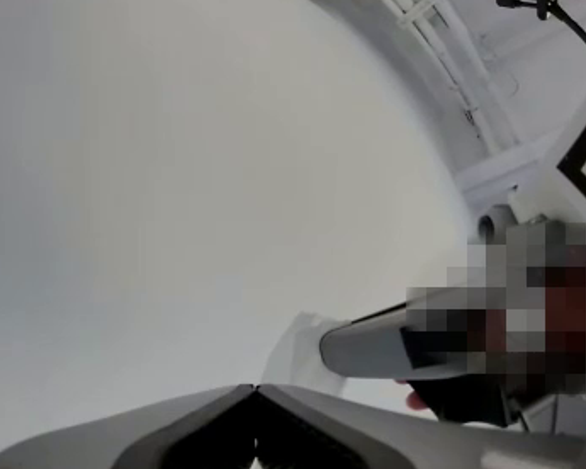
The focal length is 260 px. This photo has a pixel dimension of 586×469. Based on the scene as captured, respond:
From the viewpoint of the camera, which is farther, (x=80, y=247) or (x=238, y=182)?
(x=238, y=182)

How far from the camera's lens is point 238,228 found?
15.89 inches

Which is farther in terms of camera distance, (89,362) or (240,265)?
(240,265)

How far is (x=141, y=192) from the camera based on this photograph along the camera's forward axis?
1.021 feet

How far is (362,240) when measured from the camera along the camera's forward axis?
637 mm

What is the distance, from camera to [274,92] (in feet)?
1.96

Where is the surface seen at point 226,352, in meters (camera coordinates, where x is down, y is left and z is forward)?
(0.164, 0.088, 0.324)

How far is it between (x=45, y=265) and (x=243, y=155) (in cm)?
36.4

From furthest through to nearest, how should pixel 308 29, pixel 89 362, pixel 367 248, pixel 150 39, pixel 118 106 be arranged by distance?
pixel 308 29, pixel 367 248, pixel 150 39, pixel 118 106, pixel 89 362

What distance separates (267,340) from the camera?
371 millimetres

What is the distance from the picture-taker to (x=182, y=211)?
0.35 m

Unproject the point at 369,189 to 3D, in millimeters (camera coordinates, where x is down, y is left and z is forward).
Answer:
(-133, -227, 761)

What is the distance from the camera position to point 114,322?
0.799 ft

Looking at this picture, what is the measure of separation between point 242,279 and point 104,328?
0.20 m

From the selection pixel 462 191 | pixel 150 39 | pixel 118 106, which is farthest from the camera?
pixel 462 191

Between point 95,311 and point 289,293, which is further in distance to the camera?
point 289,293

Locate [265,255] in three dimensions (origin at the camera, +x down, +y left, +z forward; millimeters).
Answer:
(35, 44, 423)

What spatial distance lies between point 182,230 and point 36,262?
0.631 feet

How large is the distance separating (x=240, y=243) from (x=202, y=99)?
288mm

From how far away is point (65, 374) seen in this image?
18.8cm

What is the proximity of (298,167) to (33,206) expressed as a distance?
48.3 cm

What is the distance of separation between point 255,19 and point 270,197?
0.65 m

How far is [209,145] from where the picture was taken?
1.360 ft
